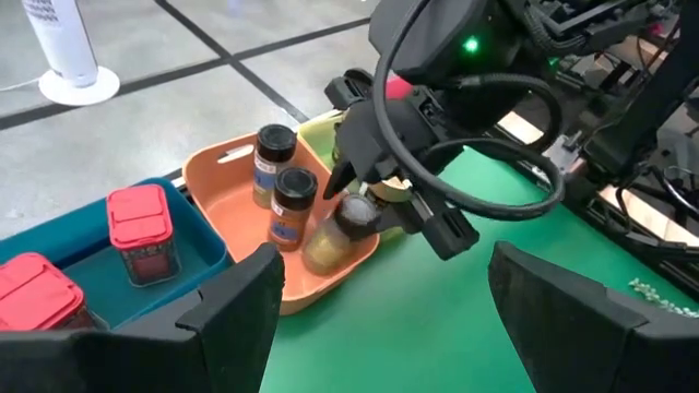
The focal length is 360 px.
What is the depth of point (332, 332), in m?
0.387
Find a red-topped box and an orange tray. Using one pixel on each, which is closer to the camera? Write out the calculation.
Red-topped box: at (142, 238), depth ≈ 31.0 cm
Orange tray: at (216, 169), depth ≈ 42.2 cm
Compare the depths: 31.0 < 42.2
Closer to the camera: red-topped box
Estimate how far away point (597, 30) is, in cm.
20.1
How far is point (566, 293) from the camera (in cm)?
7.2
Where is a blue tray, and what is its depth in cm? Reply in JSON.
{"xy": [69, 239], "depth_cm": 33.5}
